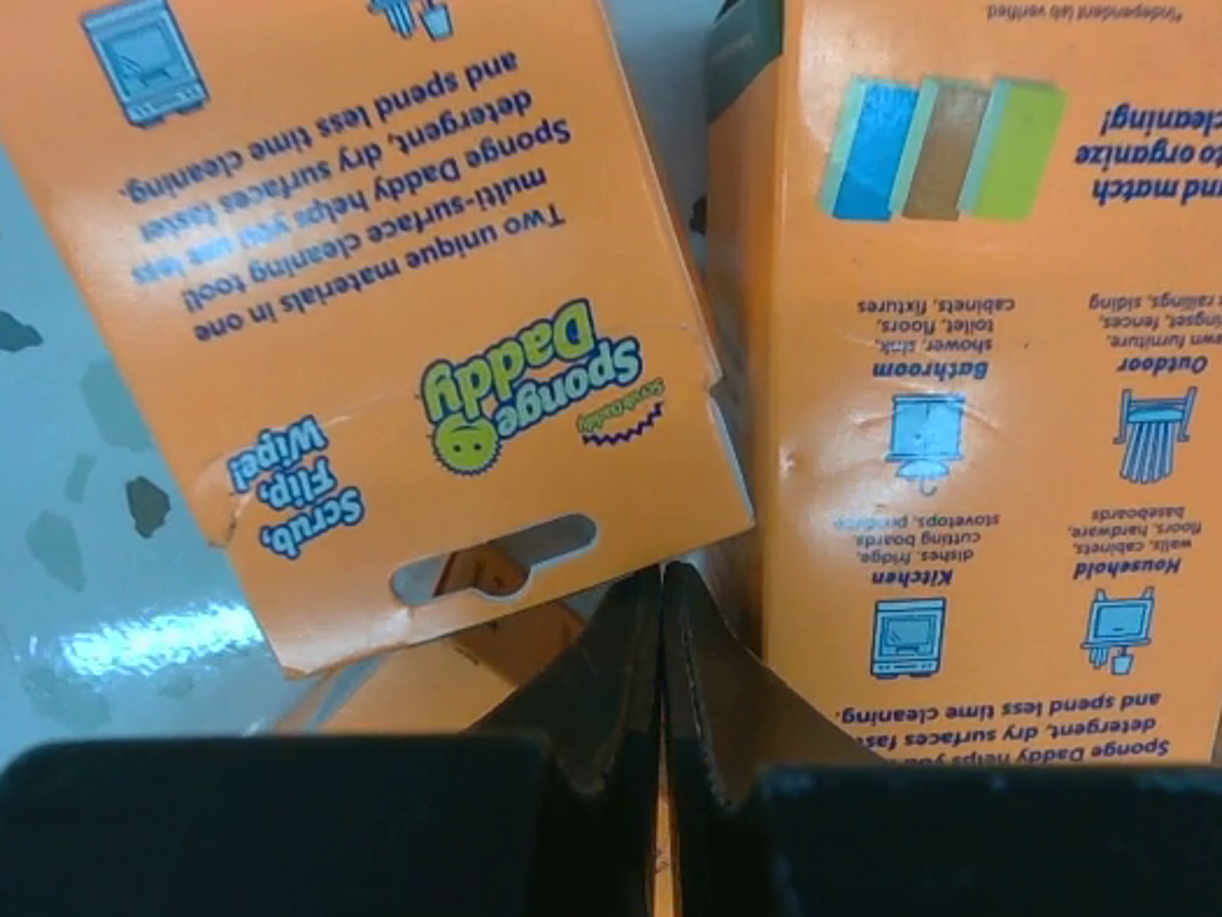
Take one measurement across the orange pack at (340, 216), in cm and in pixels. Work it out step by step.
True span ≈ 6.8 cm
Edges: (88, 300), (636, 118)
Span in pixels = √((636 - 88)² + (300 - 118)²) = 577 px
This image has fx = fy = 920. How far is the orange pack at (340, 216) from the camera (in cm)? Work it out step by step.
Depth = focal length × true span / span in pixels = 920 × 6.8 / 577 = 10.8 cm
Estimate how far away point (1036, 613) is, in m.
0.13
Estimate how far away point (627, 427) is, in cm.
11.5
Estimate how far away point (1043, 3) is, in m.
0.10
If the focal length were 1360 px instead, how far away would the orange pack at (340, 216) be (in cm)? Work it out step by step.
Depth = focal length × true span / span in pixels = 1360 × 6.8 / 577 = 16.0 cm
